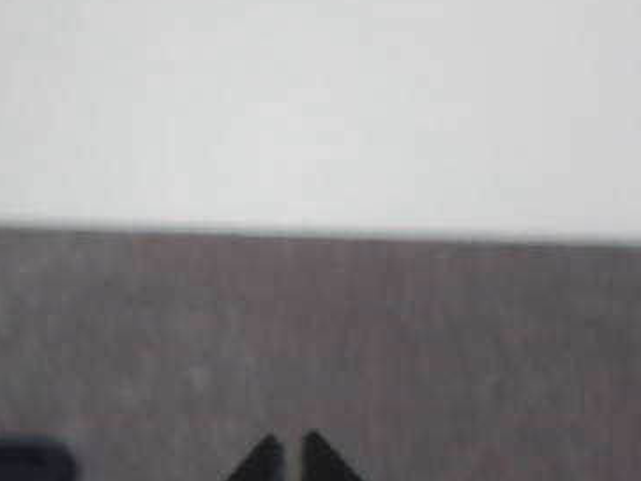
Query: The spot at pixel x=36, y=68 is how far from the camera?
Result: About 677 mm.
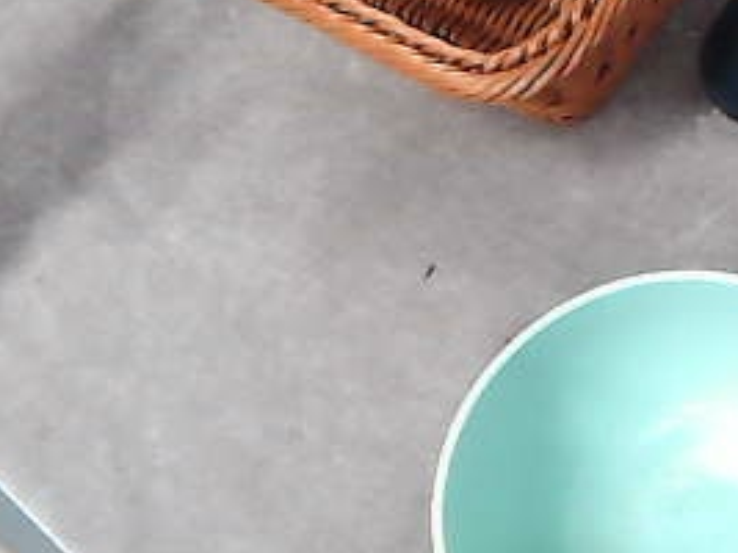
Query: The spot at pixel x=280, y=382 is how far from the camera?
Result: About 433 mm.
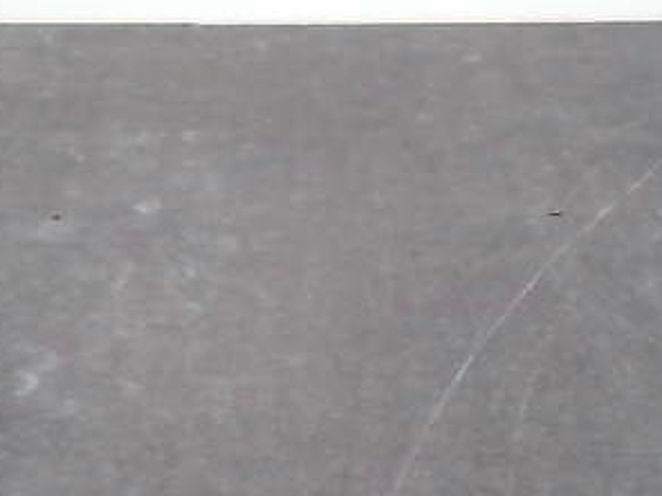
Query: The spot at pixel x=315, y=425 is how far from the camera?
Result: About 325 mm.
